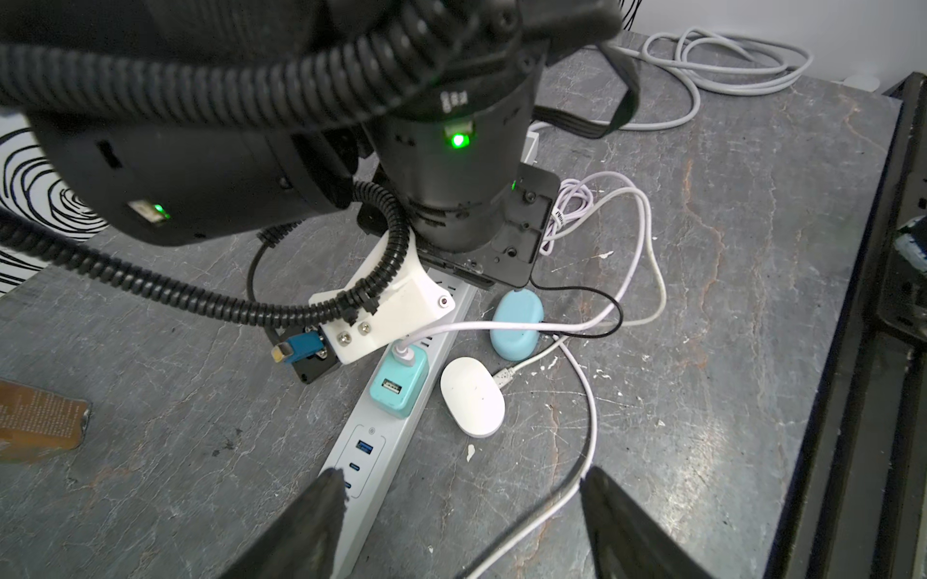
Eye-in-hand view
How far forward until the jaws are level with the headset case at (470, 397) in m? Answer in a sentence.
It's 0.124 m.

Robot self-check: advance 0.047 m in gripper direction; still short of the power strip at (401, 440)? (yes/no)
yes

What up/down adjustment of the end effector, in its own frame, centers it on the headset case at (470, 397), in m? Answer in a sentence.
The gripper should go 0.090 m down.

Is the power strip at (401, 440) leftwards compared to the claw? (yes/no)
yes

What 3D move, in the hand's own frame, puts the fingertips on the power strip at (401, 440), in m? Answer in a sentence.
It's 0.044 m left, 0.114 m down and 0.108 m forward in the gripper's frame.

